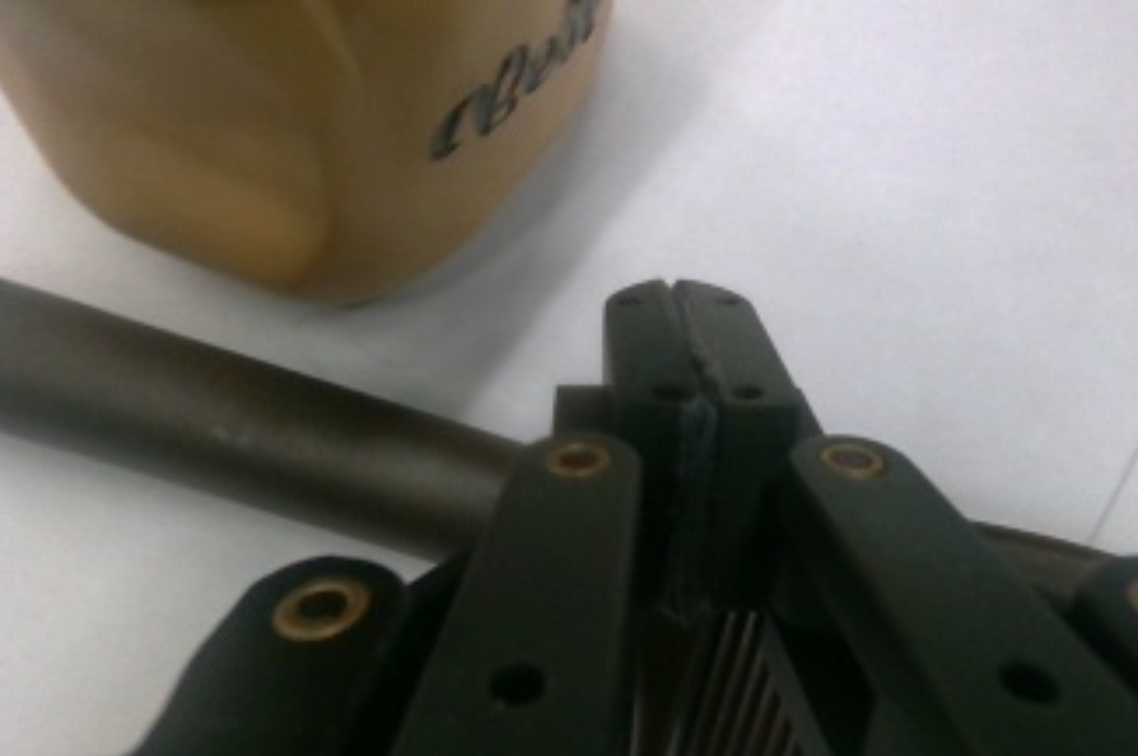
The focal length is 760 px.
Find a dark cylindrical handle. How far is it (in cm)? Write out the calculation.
Location: (5, 358)
Edges: (173, 478), (212, 347)
Size in the image = sqrt((212 - 173)^2 + (478 - 347)^2) = 137 px
True size ≈ 1.7 cm
Depth = focal length * true size / size in the image = 760 * 1.7 / 137 = 9.4 cm
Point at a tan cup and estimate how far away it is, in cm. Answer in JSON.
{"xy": [295, 138], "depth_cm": 7.4}
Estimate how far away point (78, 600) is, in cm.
10.2
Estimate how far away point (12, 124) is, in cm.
11.5
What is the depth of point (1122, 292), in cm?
13.2
